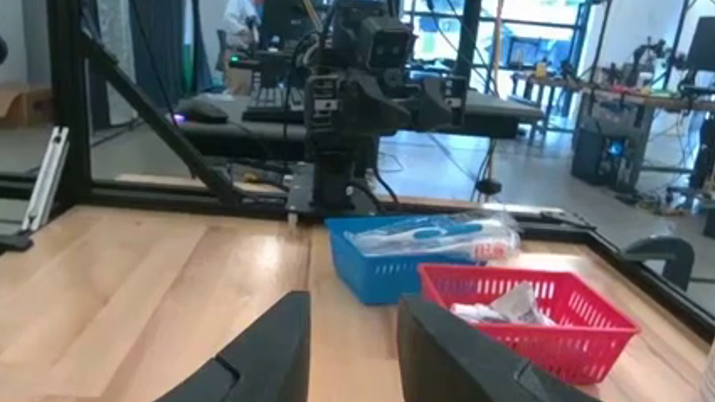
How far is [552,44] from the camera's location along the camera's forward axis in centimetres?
452.6

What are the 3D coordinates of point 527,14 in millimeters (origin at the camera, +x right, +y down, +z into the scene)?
(1327, -1472, 4489)

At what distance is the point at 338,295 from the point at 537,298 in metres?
0.19

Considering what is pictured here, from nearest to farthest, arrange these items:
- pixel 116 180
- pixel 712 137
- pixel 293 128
pixel 116 180
pixel 293 128
pixel 712 137

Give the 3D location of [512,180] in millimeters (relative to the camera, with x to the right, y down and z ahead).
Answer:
(1291, -167, 4760)

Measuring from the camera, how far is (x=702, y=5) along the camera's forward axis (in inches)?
168.01

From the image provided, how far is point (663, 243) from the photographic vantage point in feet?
2.31

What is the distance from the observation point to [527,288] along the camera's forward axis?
0.45 metres

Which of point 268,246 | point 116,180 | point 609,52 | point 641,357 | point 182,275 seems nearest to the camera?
point 641,357

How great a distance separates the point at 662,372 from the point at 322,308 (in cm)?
30.2

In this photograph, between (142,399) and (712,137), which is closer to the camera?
(142,399)

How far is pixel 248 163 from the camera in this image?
1070mm

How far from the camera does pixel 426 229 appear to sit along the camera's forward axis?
0.57 metres

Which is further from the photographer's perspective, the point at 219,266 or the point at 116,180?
the point at 116,180

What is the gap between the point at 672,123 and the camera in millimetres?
4602

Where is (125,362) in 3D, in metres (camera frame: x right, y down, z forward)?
(-0.179, 0.124, 0.405)

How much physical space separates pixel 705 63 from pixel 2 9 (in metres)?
5.38

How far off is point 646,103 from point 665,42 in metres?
0.49

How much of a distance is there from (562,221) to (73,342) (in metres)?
0.68

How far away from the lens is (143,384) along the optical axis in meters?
0.38

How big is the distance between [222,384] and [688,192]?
4.76 metres

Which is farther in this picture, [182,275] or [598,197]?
[598,197]

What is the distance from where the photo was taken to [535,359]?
0.43m
